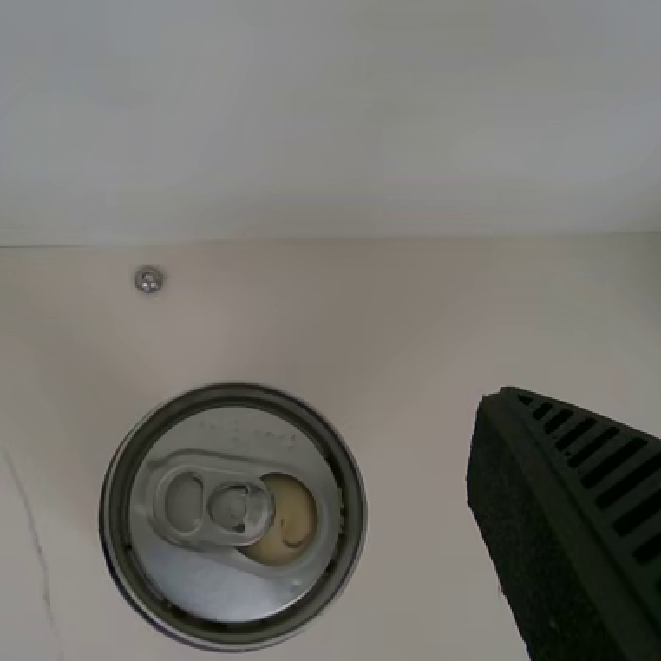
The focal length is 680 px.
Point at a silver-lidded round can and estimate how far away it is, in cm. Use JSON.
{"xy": [231, 510], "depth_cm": 13.9}
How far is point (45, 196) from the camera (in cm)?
27.1
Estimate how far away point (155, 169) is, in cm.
26.1
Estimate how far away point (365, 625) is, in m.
0.283
